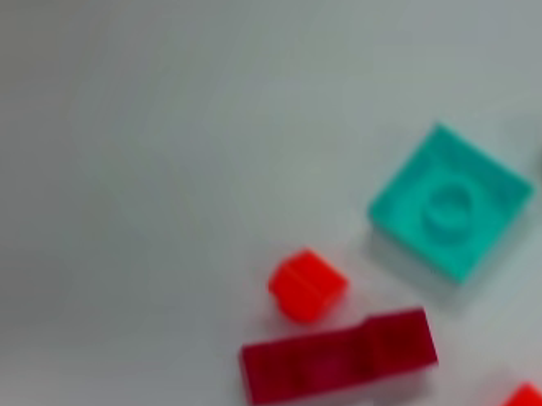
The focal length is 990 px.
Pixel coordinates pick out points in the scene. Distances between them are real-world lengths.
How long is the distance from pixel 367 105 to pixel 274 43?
1.34 inches

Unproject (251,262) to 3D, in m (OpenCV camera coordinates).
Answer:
(-0.005, 0.017, 0.274)

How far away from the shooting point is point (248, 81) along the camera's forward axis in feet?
0.95

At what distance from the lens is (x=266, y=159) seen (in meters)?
0.28

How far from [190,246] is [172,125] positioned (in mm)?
37

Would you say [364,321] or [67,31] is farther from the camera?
[67,31]

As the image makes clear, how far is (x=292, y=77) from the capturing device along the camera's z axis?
28.9cm

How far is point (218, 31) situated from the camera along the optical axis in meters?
0.30

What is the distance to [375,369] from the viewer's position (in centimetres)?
25.1

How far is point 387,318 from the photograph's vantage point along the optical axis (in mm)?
255

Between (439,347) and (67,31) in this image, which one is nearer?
(439,347)

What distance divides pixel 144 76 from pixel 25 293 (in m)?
0.07

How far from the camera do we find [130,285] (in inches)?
10.88

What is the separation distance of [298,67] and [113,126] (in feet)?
0.19

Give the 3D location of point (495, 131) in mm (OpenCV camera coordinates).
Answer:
(62, -20, 277)

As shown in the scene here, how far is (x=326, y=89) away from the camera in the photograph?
287 millimetres

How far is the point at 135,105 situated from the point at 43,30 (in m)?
0.04

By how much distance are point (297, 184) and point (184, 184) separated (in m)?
0.03

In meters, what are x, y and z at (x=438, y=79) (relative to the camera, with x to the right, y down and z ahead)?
(0.047, -0.035, 0.284)

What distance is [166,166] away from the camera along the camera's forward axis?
28.6cm
